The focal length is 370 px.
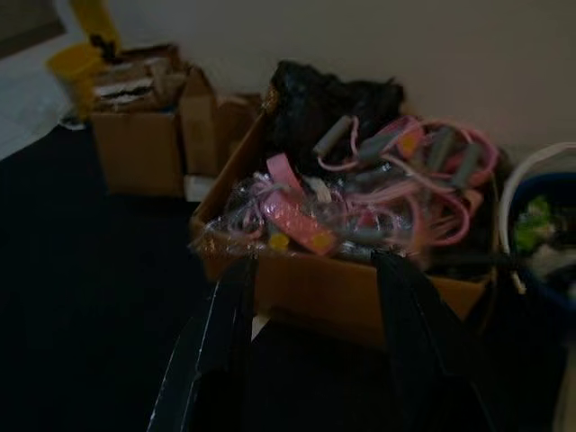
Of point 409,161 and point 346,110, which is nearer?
point 409,161

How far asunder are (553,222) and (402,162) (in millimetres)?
294

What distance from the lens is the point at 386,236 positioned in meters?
0.612

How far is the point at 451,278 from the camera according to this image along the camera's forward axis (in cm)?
60.3

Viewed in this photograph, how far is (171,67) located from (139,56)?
12.2 cm

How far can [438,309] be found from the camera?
0.257 feet

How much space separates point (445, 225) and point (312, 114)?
13.71 inches

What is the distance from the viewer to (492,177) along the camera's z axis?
692 mm

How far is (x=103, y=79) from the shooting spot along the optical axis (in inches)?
41.59

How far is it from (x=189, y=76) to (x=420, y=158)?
77.1 cm

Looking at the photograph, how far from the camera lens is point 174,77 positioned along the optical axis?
1.086 meters

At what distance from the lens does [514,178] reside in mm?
642

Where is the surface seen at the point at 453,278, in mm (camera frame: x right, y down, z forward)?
(270, 109, 602)

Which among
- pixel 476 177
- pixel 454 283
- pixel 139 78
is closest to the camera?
pixel 454 283

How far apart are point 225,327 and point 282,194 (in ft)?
1.794

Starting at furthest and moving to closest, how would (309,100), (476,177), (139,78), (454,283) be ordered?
(139,78) → (309,100) → (476,177) → (454,283)

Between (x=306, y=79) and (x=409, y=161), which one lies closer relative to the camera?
(x=409, y=161)

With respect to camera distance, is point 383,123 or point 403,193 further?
point 383,123

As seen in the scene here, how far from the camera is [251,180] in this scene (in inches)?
28.63

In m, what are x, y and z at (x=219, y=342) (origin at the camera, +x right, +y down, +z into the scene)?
(-0.013, 0.025, 0.070)

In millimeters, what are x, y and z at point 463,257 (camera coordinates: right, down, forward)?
(283, 74, 596)

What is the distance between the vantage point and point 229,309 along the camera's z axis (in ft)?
0.263

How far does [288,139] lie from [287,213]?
253 mm
